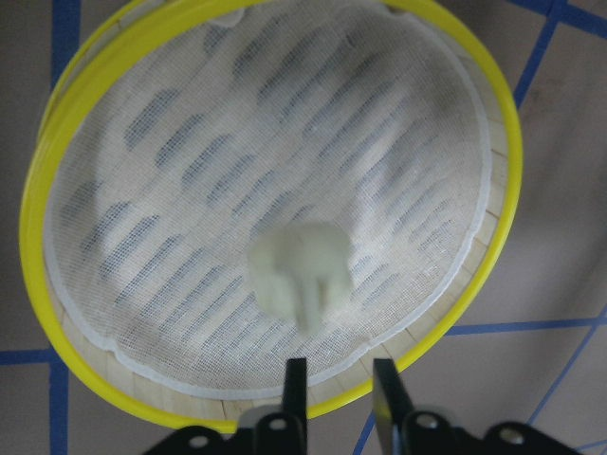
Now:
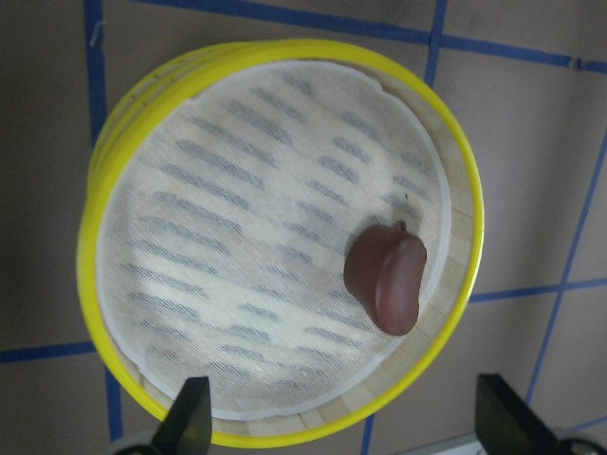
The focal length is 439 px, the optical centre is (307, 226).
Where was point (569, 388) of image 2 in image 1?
[569, 418]
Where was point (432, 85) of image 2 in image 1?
[536, 72]
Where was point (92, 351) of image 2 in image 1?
[39, 360]
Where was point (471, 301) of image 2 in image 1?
[501, 330]
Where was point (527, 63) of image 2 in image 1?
out of view
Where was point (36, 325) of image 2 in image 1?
out of view
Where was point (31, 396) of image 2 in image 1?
out of view
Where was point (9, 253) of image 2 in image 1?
out of view
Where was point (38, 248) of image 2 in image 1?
out of view
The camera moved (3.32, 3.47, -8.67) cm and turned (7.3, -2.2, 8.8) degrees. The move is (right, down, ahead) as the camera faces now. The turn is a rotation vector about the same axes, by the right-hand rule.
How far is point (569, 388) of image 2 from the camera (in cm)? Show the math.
In image 1: (569, 418)
Lens distortion: small
Without the rotation = (569, 418) rotated by (-7.3, 2.2, -8.8) degrees = (643, 446)
Disparity in x = 643 - 569 = 74 px
Pixels from centre = 643 - 307 = 336 px
Depth = (focal length × move right - pixels from centre × move ahead) / disparity = (439 × 3.32 - 336 × (-8.67)) / 74 = (1457.48 - (-2913.12)) / 74 = 4370.6 / 74 = 59.1 cm
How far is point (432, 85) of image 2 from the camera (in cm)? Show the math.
In image 1: (536, 72)
Lens distortion: small
Without the rotation = (536, 72) rotated by (-7.3, 2.2, -8.8) degrees = (526, 97)
Disparity in x = 526 - 432 = 94 px
Pixels from centre = 526 - 307 = 219 px
Depth = (focal length × move right - pixels from centre × move ahead) / disparity = (439 × 3.32 - 219 × (-8.67)) / 94 = (1457.48 - (-1898.73)) / 94 = 3356.21 / 94 = 35.7 cm
